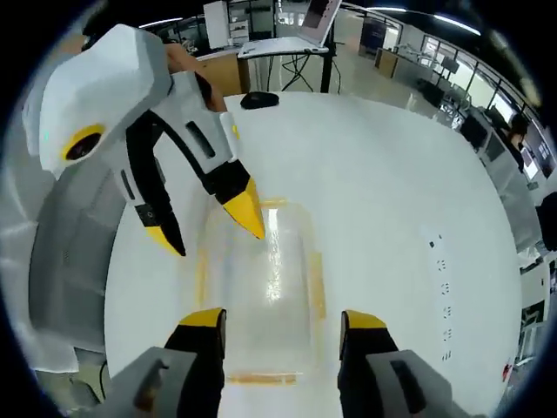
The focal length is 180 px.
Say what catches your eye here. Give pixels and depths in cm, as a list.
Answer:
- container (257, 296): 21.6 cm
- near-end latch (257, 378): 16.7 cm

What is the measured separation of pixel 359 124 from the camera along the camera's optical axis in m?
0.380

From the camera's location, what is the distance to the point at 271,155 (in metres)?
0.322

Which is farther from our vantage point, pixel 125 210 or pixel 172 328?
pixel 125 210

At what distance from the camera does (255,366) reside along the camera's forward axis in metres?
0.175

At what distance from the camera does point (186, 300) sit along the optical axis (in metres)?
0.212

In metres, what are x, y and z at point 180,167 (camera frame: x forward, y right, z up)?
(0.320, -0.200, 0.113)

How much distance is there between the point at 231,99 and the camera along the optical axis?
44.8cm

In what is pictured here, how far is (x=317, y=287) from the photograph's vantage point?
220 millimetres

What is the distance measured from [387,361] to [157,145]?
543mm

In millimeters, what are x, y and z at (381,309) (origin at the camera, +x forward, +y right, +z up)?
(201, 138, -117)

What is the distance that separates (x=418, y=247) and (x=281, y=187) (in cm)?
25.0

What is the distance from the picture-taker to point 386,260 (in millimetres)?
231

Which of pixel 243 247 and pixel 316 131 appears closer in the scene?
pixel 243 247

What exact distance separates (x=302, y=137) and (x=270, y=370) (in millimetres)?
404

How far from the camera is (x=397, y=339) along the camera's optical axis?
0.179 m

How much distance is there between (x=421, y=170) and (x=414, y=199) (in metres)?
0.109

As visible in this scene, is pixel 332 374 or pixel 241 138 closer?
pixel 332 374
